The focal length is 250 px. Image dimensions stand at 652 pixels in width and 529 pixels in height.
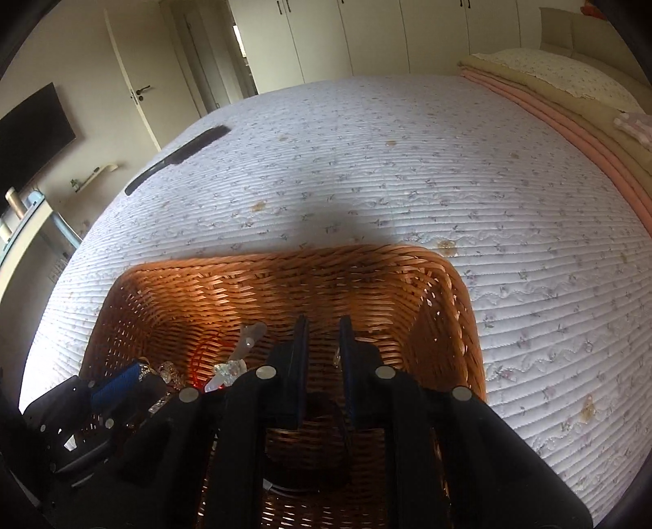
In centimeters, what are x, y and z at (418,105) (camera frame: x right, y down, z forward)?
(23.3, -39.8, 50.4)

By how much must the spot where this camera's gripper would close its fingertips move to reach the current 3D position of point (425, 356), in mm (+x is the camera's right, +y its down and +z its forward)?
(58, 18, 3)

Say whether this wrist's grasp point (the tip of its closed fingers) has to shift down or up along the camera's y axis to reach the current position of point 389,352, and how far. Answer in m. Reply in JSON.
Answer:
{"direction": "down", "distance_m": 0.024}

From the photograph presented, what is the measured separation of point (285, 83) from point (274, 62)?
0.650 feet

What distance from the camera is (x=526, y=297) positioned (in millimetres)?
169

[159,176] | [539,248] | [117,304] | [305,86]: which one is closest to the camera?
[117,304]

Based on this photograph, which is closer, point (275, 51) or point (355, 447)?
point (355, 447)

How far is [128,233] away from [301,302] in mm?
414

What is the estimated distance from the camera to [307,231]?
0.27 m

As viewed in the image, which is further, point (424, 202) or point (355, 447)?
point (424, 202)

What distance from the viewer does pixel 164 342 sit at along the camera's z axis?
0.19 m

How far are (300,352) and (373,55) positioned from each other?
1.92 metres

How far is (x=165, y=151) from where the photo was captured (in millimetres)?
700

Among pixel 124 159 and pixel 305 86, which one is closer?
pixel 305 86

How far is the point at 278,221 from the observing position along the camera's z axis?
0.937ft

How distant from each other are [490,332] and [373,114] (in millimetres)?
504

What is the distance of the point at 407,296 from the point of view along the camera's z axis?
0.497 feet

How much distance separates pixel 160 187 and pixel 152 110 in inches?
75.40

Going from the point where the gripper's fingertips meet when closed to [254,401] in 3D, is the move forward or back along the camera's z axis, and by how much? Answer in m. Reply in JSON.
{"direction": "back", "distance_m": 0.065}

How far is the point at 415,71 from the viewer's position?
1306 mm

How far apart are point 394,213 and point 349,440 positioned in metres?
0.22

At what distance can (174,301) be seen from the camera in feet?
0.66

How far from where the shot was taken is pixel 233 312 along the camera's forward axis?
7.48 inches

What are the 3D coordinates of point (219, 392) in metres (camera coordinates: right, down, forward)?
(-0.036, 0.044, 0.073)

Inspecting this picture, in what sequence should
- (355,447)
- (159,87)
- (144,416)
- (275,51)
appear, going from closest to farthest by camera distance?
(144,416)
(355,447)
(275,51)
(159,87)

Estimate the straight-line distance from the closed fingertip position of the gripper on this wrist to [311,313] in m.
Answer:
0.05

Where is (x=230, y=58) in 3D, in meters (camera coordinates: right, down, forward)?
(-1.340, -2.915, 2.465)
